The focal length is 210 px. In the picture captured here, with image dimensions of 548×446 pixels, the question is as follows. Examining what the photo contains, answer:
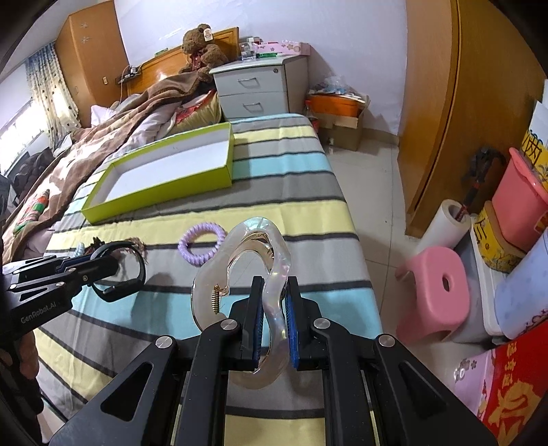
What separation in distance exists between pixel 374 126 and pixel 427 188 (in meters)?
0.85

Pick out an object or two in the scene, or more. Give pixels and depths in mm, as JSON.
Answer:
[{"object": "pink stool", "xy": [435, 292], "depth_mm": 430}]

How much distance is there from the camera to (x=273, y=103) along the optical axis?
2.949ft

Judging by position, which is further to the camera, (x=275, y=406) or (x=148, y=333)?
(x=148, y=333)

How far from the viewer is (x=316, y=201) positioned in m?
0.23

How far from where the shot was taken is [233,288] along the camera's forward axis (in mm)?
178

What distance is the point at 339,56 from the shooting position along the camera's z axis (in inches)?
35.74

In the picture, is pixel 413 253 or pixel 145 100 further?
pixel 145 100

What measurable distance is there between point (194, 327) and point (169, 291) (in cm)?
4.8

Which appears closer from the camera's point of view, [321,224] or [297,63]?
[321,224]

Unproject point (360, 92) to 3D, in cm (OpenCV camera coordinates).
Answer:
(55.3, -87.2, 104.0)

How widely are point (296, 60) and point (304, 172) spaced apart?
1.00 m

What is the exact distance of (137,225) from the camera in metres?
0.25

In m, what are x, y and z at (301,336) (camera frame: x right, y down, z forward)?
(0.011, 0.040, 0.073)

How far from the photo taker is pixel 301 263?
185 millimetres

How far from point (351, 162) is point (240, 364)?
3.969 ft

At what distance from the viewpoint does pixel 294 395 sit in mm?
116

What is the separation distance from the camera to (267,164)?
0.29 metres
